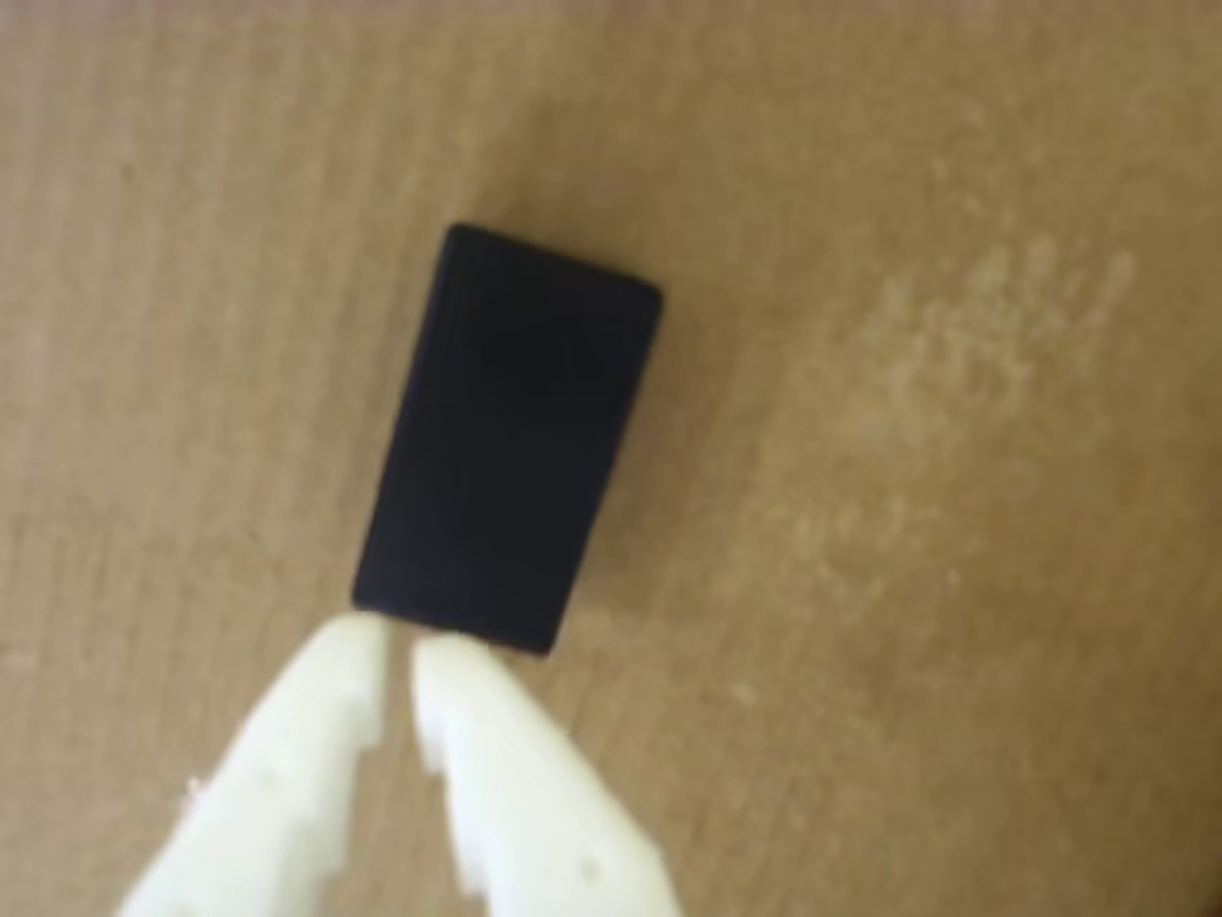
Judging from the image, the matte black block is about 1.5 inches long.
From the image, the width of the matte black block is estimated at 0.8 inches.
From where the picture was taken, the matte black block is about 6.0 inches away.
